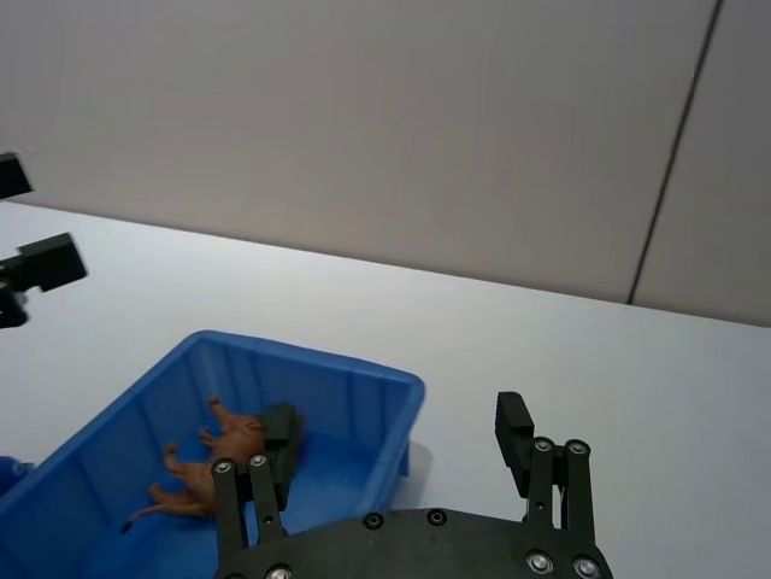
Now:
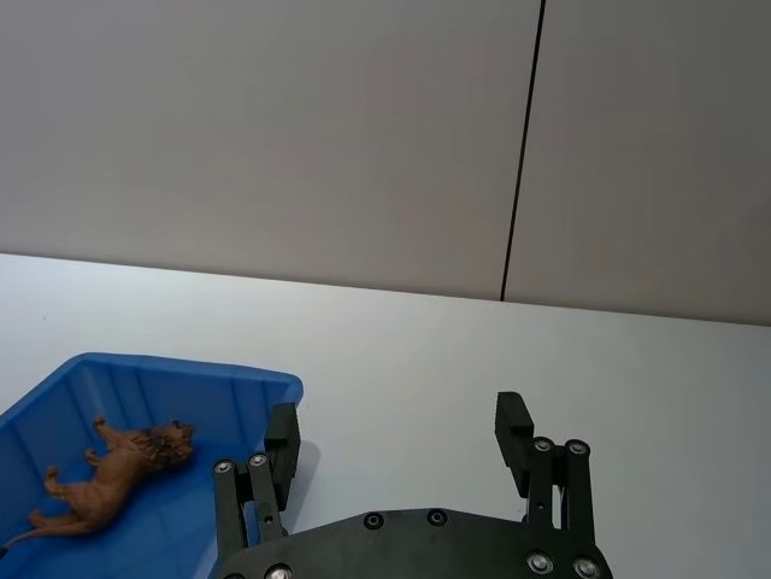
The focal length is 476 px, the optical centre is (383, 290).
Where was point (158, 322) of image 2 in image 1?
[265, 300]
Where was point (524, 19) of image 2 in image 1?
out of view
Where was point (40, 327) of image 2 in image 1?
[157, 297]
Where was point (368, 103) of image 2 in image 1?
[500, 77]
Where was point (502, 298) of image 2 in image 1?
[630, 301]
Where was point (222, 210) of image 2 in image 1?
[332, 189]
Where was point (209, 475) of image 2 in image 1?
[318, 469]
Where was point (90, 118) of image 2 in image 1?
[211, 92]
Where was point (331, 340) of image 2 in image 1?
[441, 334]
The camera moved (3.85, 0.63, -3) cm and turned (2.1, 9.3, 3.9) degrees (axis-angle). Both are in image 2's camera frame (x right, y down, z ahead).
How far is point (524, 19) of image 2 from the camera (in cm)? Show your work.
Same point in image 1: out of view, so can't triangulate
Depth ≈ 43.4 cm
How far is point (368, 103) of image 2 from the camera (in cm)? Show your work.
Same point in image 1: (500, 77)
Lens distortion: small
With the camera's turn undone = (500, 77) rotated by (-2.1, -9.3, -3.9) degrees = (406, 98)
Parallax in x = 406 - 368 = 38 px
Pixels from centre = 406 - 383 = 23 px
Depth = (focal length × move right - pixels from centre × move ahead) / parallax = (476 × 3.85 - 23 × (-3)) / 38 = (1832.6 - (-69)) / 38 = 1901.6 / 38 = 50.0 cm
